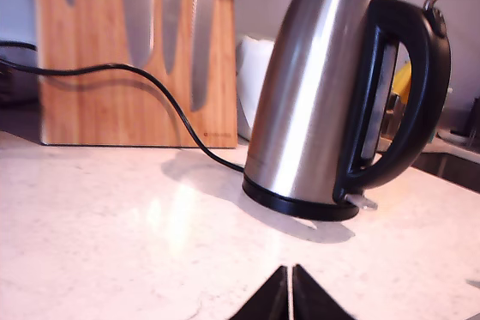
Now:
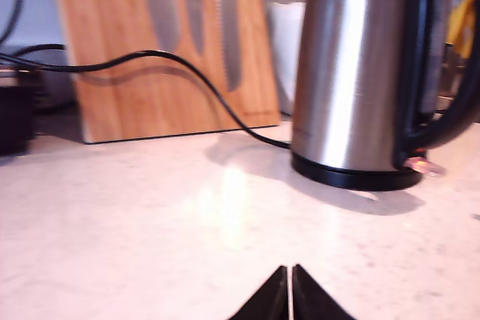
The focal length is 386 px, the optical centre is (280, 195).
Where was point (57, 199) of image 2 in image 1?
[10, 197]
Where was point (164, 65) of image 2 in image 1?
[132, 79]
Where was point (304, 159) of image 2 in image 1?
[256, 184]
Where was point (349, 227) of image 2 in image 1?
[288, 251]
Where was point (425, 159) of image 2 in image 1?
[362, 196]
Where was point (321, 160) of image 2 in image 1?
[271, 188]
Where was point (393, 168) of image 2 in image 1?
[333, 202]
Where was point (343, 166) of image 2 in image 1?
[290, 195]
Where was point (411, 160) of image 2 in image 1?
[350, 195]
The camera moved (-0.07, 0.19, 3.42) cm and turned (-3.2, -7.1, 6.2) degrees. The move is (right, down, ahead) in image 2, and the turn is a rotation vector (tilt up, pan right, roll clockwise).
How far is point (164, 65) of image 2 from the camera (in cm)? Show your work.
In image 1: (132, 79)
Lens distortion: small
Without the rotation = (132, 79) rotated by (3.2, 7.1, -6.2) degrees = (170, 74)
Parallax in y = 74 - 65 = 9 px, too small to triangulate
Depth by eye ≈ 53.5 cm
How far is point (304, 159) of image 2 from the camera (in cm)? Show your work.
In image 1: (256, 184)
Lens distortion: small
Without the rotation = (256, 184) rotated by (3.2, 7.1, -6.2) degrees = (302, 162)
Parallax in y = 162 - 159 = 3 px, too small to triangulate
Depth by eye ≈ 41.4 cm
